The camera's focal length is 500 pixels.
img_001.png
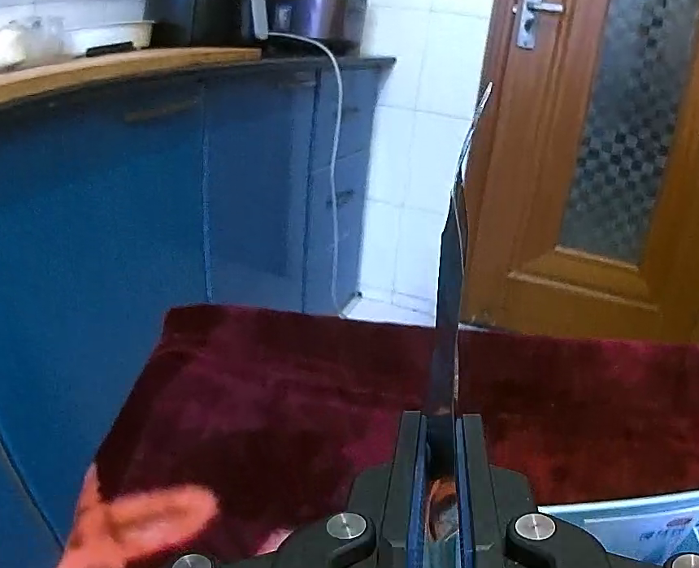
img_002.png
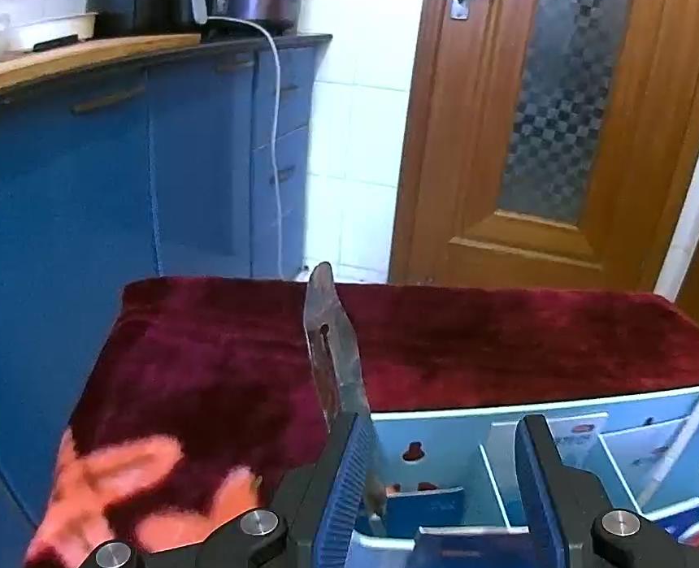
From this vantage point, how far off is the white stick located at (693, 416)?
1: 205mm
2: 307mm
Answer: 1
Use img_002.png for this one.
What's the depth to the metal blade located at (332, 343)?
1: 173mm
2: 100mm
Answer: 1
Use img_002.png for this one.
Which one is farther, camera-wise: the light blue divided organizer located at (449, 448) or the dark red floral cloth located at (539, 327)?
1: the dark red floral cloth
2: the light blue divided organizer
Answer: 1
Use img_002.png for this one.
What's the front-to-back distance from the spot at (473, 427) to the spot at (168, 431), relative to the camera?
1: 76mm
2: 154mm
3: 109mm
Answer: 3
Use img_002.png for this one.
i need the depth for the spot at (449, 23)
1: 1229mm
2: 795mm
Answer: 1
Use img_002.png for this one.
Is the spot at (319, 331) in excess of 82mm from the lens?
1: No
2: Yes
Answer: 2
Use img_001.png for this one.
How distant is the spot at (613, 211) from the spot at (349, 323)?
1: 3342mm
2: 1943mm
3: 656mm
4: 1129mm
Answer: 4
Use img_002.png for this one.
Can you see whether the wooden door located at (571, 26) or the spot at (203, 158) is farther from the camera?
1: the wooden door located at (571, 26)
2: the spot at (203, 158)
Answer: 1
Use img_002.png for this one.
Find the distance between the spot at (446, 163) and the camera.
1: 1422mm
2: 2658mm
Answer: 1
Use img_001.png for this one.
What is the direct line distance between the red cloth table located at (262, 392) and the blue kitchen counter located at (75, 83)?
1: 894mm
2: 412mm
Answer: 2
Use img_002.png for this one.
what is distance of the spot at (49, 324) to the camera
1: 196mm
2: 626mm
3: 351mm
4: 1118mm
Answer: 2
